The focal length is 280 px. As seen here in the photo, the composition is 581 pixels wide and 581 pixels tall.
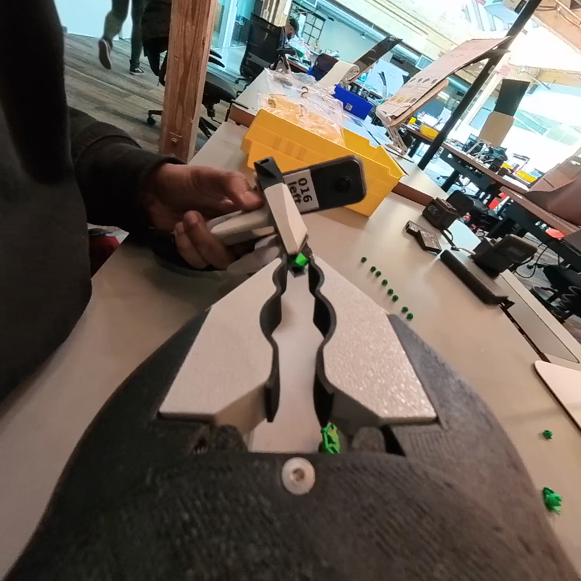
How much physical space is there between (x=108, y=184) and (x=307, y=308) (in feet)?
0.733

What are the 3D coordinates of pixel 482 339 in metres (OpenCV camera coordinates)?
(0.275, 0.069, 0.390)

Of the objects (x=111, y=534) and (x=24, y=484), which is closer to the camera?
(x=111, y=534)

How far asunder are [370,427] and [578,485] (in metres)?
0.358

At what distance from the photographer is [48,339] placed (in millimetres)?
172

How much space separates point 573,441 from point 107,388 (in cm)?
46.0

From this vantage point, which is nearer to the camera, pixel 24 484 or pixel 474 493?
pixel 474 493

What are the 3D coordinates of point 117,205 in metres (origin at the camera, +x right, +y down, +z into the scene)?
(-0.163, -0.081, 0.269)

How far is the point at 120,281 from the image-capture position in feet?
0.782

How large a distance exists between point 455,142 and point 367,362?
6.161m

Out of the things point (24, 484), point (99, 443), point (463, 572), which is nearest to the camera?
point (463, 572)

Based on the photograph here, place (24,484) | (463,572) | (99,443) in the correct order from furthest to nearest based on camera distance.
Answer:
1. (24,484)
2. (99,443)
3. (463,572)

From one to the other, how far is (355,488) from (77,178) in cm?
32.9

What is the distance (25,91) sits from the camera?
0.557 ft

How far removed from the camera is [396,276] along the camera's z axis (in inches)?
16.86

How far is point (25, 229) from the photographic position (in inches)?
6.81

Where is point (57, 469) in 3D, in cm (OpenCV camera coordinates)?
(-11.6, 8.9, 14.6)

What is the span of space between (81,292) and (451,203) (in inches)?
31.58

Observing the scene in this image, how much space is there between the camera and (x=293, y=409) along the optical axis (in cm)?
21.4

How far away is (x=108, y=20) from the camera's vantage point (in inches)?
112.16

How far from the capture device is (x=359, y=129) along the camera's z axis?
4.286 ft

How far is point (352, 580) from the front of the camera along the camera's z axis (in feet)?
0.131
